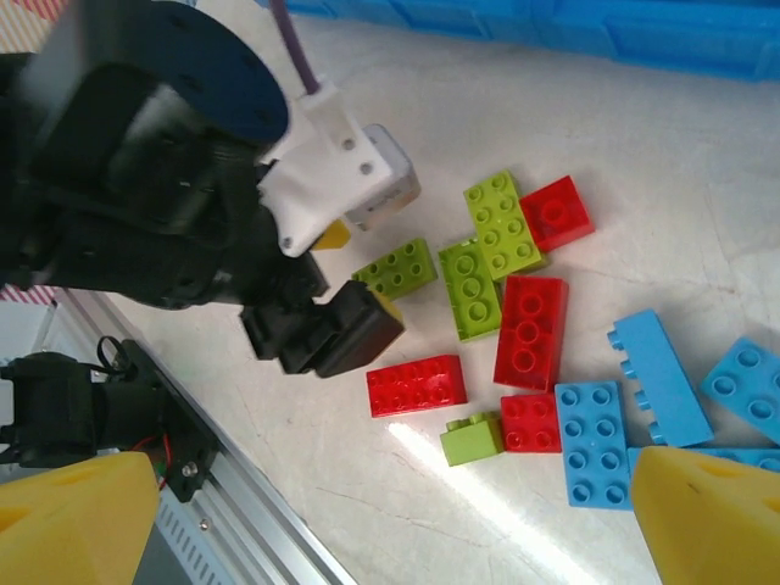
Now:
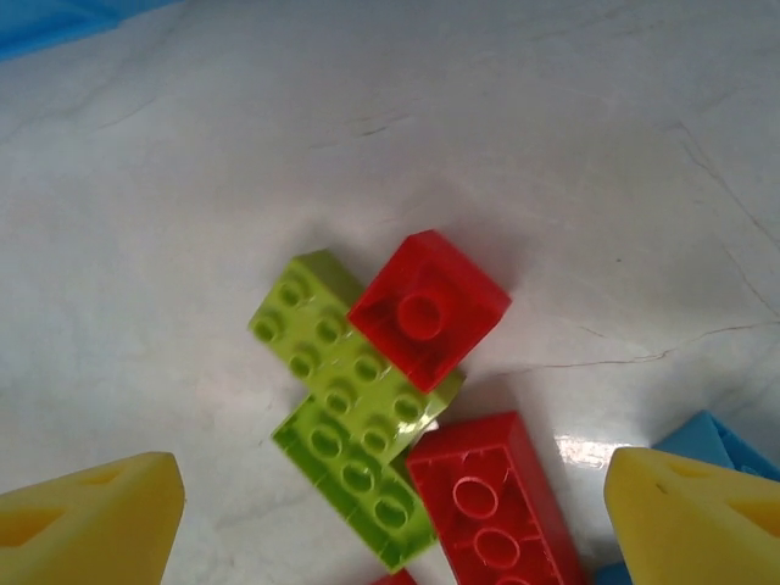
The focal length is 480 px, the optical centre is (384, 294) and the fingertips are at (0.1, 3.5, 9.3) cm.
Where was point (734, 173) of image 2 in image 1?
[719, 214]
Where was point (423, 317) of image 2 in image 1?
[553, 214]
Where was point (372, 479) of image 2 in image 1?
[479, 289]
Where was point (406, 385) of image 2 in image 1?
[528, 240]
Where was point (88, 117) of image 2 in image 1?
[431, 73]
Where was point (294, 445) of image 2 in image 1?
[446, 261]
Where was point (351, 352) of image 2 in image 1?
[510, 217]
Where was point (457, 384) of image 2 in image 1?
[548, 259]
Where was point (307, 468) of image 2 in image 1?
[447, 276]
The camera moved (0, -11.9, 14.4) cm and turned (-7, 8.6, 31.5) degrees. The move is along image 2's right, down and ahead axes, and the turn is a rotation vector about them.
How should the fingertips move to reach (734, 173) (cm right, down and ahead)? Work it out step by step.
In image 1: (719, 214)
Lens distortion: small
Corrected for the turn = (719, 214) rotated by (7, -8.6, -31.5) degrees = (537, 22)
Disparity in x = 537 - 734 = -197 px
Pixels from centre = 537 - 384 = 153 px
Depth = (focal length * move right - pixels from centre * move ahead) / disparity = (480 * 0 - 153 * 14.4) / (-197) = (0 - 2203.2) / (-197) = -2203.2 / (-197) = 11.2 cm
Right of the camera = (x - centre x) * depth / focal length = (734 - 384) * 11.2 / 480 = 8.2 cm
Down from the camera = (y - centre y) * depth / focal length = (173 - 294) * 11.2 / 480 = -2.8 cm
From the fingertips = (right, down, depth) - fingertips = (8.2, -2.8, 11.2) - (0.1, 3.5, 9.3) = (8.1, -6.3, 1.9) cm
Is that point where the fingertips would close? no
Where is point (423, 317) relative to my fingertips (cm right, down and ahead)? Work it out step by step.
In image 1: (553, 214)
Lens distortion: small
Corrected for the turn = (553, 214) rotated by (7, -8.6, -31.5) degrees = (402, 100)
Disparity in y = 100 - 317 = -217 px
Pixels from centre = 100 - 294 = -194 px
Depth = (focal length * move down - pixels from centre * move ahead) / disparity = (480 * (-11.9) - (-194) * 14.4) / (-217) = (-5712 - (-2793.6)) / (-217) = -2918.4 / (-217) = 13.4 cm
Right of the camera = (x - centre x) * depth / focal length = (423 - 384) * 13.4 / 480 = 1.1 cm
Down from the camera = (y - centre y) * depth / focal length = (317 - 294) * 13.4 / 480 = 0.6 cm
From the fingertips = (right, down, depth) - fingertips = (1.1, 0.6, 13.4) - (0.1, 3.5, 9.3) = (1.0, -2.9, 4.1) cm
Is that point where the fingertips would close? no
